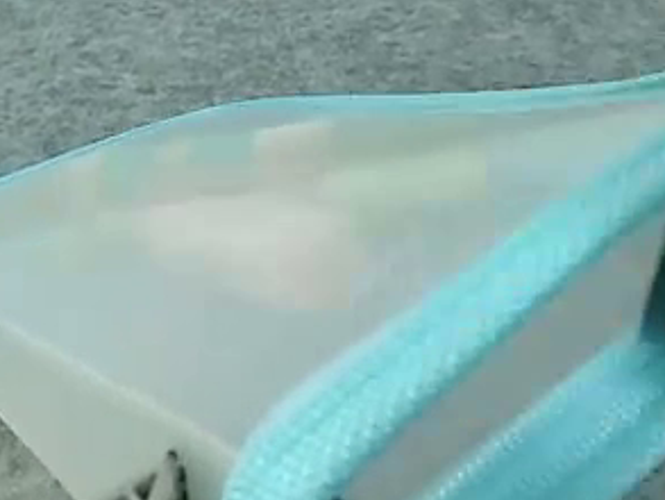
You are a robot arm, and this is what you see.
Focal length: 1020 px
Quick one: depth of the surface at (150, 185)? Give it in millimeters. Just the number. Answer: 270
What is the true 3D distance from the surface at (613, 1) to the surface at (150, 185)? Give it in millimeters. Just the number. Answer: 207
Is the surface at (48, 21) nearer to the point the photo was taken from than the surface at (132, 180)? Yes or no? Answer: no
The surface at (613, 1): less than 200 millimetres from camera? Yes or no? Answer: no
